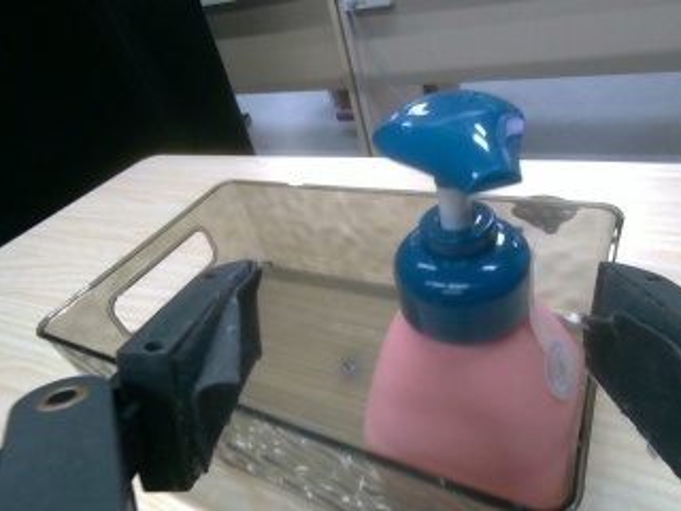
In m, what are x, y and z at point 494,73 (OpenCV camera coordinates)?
(0.497, -0.587, 1.448)

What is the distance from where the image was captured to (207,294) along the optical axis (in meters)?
0.085

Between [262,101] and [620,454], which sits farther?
[262,101]

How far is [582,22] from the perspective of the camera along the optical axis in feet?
4.046

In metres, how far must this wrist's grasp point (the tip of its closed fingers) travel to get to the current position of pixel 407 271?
0.011

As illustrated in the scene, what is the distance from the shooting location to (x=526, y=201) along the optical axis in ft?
0.765

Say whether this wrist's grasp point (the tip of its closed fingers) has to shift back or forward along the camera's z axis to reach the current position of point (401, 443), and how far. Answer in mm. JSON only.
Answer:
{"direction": "forward", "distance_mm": 29}

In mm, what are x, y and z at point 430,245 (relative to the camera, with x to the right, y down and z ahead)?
(23, -2, 117)

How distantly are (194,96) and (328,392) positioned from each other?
1.363 m

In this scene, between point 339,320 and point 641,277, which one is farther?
point 339,320

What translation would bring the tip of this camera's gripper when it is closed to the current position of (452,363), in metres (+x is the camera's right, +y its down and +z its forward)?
(0.011, 0.022, 0.010)

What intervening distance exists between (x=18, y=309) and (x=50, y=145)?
892 mm

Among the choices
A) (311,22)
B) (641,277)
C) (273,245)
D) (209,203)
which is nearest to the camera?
(641,277)

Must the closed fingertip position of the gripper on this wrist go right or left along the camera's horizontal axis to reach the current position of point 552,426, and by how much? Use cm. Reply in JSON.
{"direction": "right", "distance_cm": 3.9}

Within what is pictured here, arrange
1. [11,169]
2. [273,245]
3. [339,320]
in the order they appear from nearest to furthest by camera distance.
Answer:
[339,320], [273,245], [11,169]

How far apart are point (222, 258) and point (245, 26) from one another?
172.3cm

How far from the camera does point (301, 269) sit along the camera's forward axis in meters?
0.362

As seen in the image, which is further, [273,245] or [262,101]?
[262,101]

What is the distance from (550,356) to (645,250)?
0.217 m

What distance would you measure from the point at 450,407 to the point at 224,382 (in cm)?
7.0

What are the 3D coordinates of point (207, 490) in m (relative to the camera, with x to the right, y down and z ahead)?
(-0.066, 0.117, 0.236)

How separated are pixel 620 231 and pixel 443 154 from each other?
0.507ft

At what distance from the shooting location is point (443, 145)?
84 millimetres

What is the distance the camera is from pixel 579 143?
1.633m

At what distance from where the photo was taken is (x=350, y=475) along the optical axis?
164 millimetres

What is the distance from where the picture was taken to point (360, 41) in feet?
5.265

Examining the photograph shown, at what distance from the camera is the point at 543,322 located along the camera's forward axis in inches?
4.97
